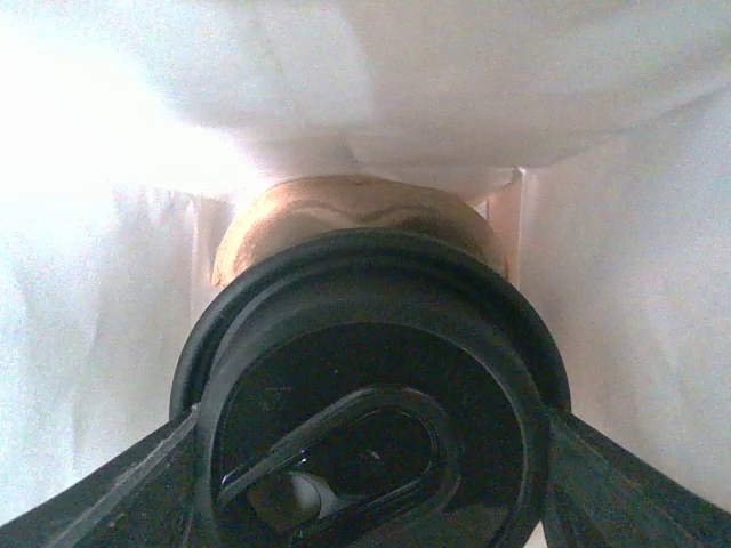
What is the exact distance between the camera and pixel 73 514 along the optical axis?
0.187 ft

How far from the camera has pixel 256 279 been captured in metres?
0.104

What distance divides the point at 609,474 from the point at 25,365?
188 mm

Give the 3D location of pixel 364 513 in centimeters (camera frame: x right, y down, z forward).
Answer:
(0.1, 5.0, 9.2)

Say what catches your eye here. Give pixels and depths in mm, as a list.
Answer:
- cup (366, 309): 89 mm

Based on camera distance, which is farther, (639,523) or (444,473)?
(444,473)

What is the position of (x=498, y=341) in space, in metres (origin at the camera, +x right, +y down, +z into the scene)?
(0.028, 0.014, 0.092)

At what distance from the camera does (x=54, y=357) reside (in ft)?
0.548

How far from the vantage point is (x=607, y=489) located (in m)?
0.070

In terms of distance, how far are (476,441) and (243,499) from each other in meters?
0.048

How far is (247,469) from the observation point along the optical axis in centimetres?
8.7

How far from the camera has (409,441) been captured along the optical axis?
9.3 cm

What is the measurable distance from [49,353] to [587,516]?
18.1cm

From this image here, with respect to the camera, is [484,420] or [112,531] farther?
[484,420]

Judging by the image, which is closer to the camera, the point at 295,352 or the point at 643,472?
the point at 643,472

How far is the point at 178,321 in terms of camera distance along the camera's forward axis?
7.28 inches

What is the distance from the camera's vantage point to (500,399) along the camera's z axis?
0.298ft
